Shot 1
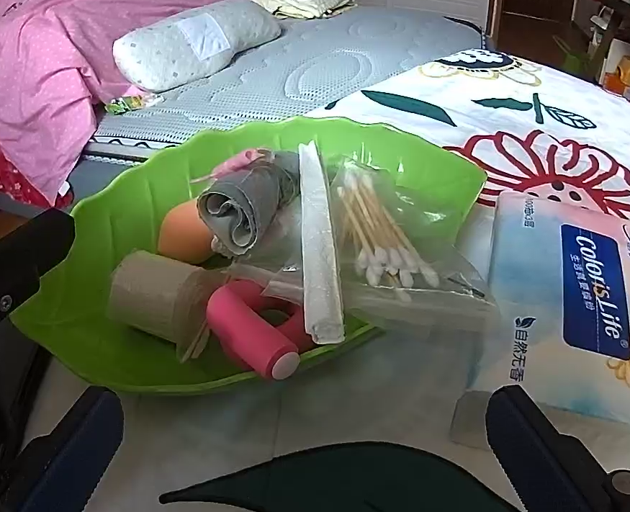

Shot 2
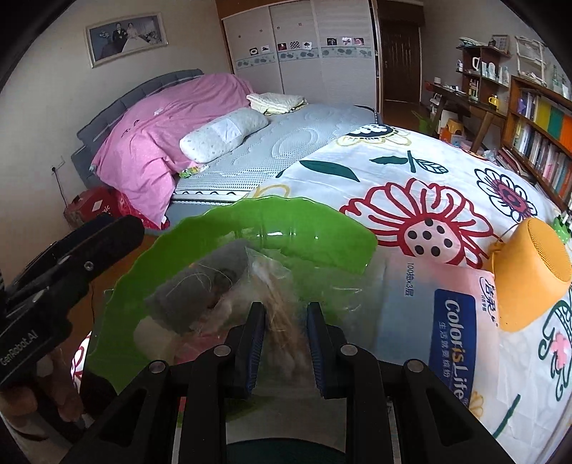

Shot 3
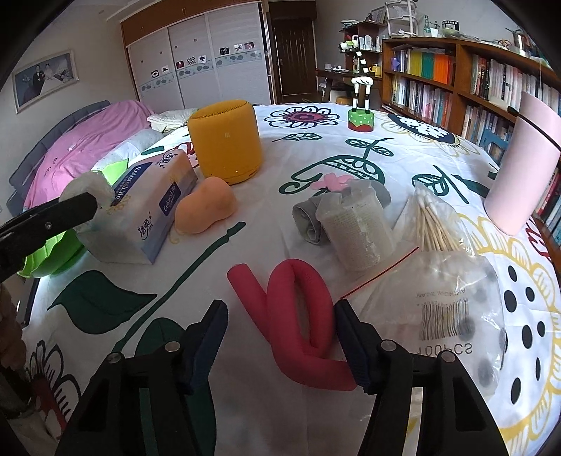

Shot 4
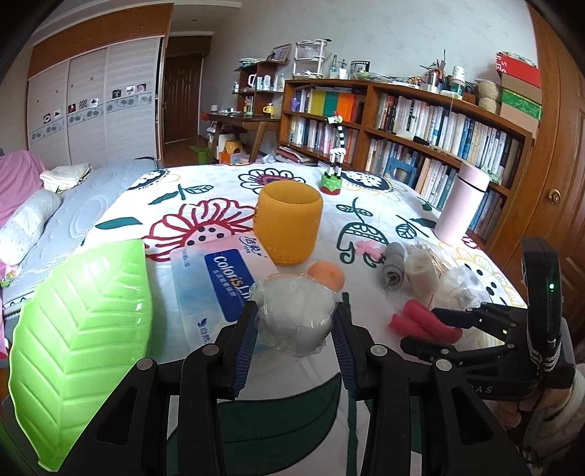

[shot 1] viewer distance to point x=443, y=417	6.9 in.
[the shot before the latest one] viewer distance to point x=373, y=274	5.0 in.
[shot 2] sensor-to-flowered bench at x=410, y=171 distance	10.7 in.
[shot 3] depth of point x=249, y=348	4.5 in.
